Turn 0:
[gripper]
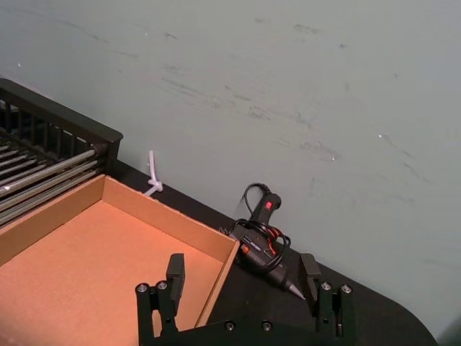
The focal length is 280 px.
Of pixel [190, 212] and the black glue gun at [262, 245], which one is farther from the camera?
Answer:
pixel [190, 212]
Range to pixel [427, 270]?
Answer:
0.392m
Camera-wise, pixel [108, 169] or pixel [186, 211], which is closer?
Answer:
pixel [108, 169]
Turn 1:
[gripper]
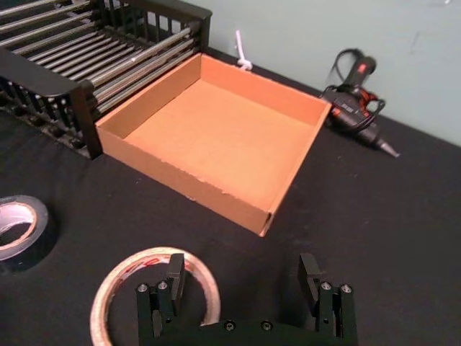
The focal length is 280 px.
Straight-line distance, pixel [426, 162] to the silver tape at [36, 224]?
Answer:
0.439m
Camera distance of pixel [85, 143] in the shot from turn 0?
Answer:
0.381m
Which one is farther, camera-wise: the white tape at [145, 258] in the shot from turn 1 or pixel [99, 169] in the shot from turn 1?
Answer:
pixel [99, 169] in the shot from turn 1
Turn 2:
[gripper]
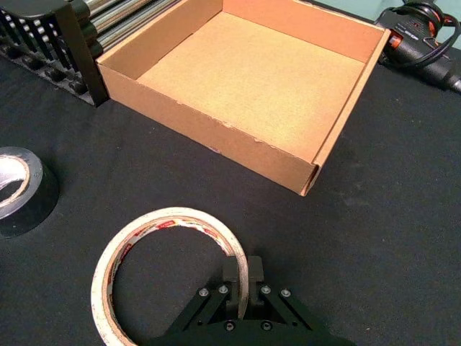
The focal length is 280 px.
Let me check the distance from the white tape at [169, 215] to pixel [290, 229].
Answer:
0.084m
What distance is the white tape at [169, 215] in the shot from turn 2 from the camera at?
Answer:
0.190m
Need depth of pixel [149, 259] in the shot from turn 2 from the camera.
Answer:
0.184m
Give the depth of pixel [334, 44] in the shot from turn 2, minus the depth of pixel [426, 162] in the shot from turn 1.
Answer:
-0.054m
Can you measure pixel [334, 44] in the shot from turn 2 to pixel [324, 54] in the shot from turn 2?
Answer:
0.015m
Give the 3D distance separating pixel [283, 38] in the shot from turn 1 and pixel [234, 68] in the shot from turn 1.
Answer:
0.113m
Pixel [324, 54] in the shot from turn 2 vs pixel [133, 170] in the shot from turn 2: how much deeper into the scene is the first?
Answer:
0.095m
